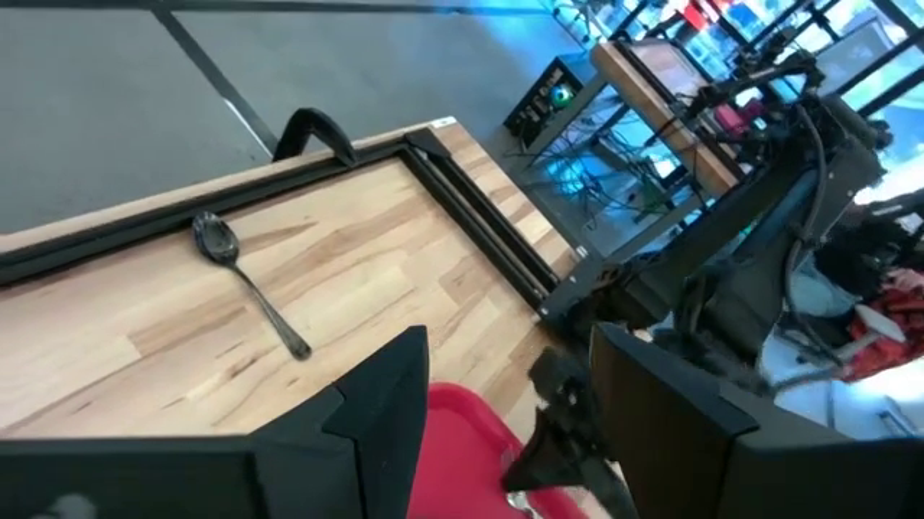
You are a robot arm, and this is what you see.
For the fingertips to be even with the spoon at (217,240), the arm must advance 33.1 centimeters.
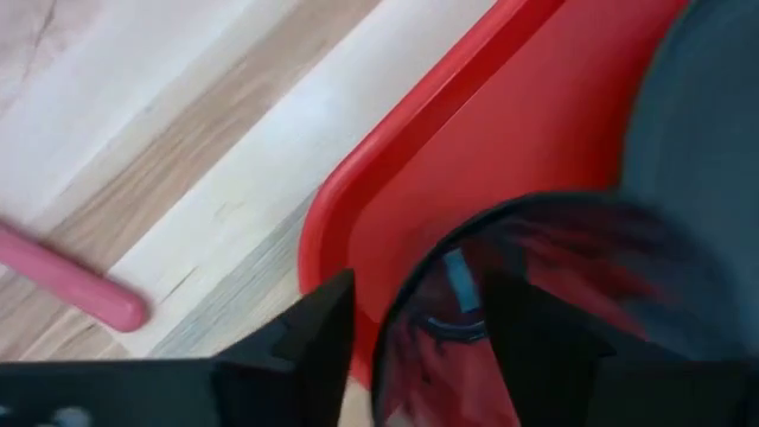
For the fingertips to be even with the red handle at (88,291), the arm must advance 6.8 centimeters.
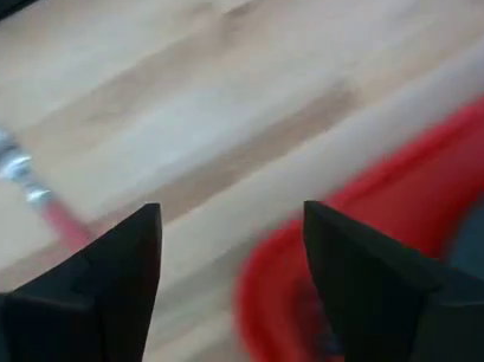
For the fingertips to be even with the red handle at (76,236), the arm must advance 17.7 centimeters.
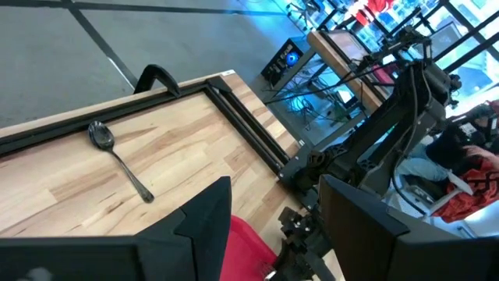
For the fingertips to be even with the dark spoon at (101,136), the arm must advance 32.0 centimeters.
